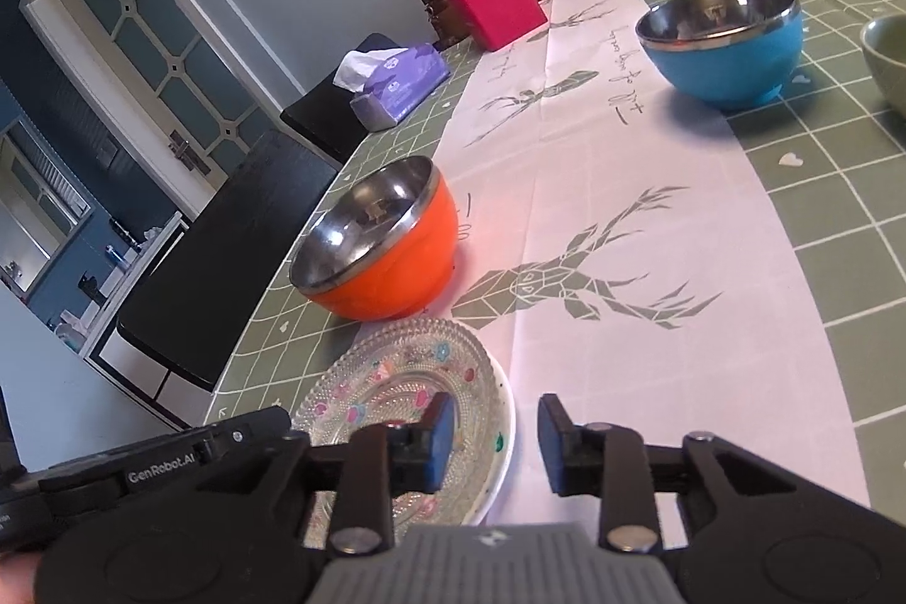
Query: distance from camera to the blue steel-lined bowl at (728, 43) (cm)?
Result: Estimated at 23.0cm.
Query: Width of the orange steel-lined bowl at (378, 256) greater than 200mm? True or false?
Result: false
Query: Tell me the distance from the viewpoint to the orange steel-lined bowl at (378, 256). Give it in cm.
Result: Its depth is about 26.4cm.
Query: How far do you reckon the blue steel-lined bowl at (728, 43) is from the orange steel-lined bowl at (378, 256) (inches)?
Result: I get 9.7in.
